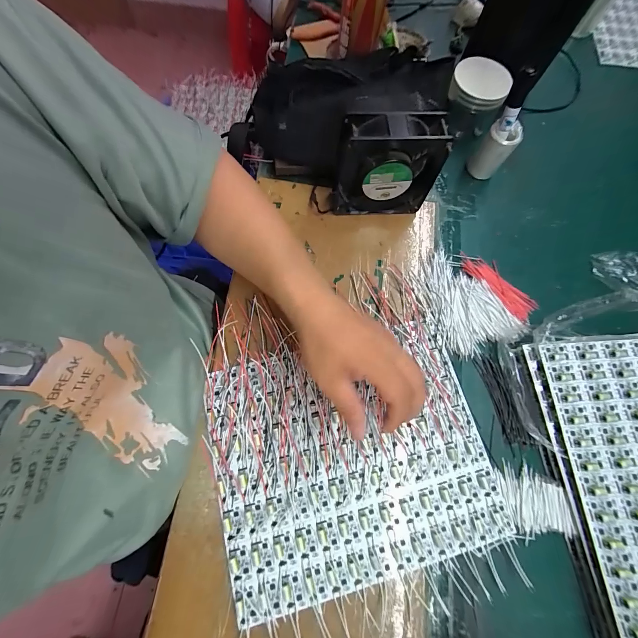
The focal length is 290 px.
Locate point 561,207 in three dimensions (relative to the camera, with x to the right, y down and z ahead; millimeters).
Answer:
(355, -164, 429)

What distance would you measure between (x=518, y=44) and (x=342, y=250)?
376mm

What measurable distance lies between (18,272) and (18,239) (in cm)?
1.8

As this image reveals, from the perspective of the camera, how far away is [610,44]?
1.695 ft

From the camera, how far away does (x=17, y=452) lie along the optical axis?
0.19 metres

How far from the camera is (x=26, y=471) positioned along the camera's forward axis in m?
0.20

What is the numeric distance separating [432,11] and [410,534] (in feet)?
2.73

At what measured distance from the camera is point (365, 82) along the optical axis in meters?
0.40

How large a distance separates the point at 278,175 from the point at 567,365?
17.21 inches

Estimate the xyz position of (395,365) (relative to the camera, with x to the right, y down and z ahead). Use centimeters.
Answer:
(6.2, 3.8, 23.8)

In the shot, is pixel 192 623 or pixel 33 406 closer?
pixel 33 406

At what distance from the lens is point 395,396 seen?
0.24 meters

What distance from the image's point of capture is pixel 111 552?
0.981 feet

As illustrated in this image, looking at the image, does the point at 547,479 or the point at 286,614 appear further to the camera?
the point at 547,479

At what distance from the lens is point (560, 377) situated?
32.4 centimetres

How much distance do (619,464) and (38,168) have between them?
1.767 feet

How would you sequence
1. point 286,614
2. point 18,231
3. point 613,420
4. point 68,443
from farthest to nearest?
point 613,420 > point 286,614 > point 68,443 > point 18,231

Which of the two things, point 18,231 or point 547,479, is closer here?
point 18,231

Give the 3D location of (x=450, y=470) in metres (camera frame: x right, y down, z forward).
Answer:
(0.144, 0.166, 0.320)

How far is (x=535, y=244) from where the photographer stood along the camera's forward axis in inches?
16.17

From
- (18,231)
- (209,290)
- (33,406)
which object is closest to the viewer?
(18,231)

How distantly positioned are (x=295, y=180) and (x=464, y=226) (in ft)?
0.83

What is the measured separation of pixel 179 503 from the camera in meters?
0.30
